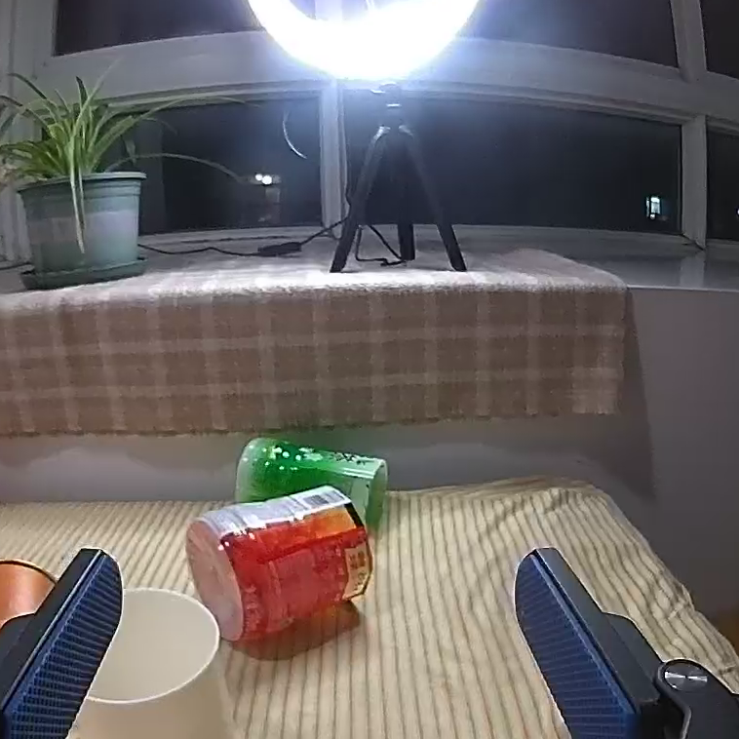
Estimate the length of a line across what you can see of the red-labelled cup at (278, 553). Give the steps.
Physical span ≈ 7.7 cm
Edges: (264, 501), (299, 623)
Span in pixels = √((299 − 264)² + (623 − 501)²) = 127 px
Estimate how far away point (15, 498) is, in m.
0.555
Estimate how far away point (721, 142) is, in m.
1.165
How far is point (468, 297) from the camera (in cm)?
50.5
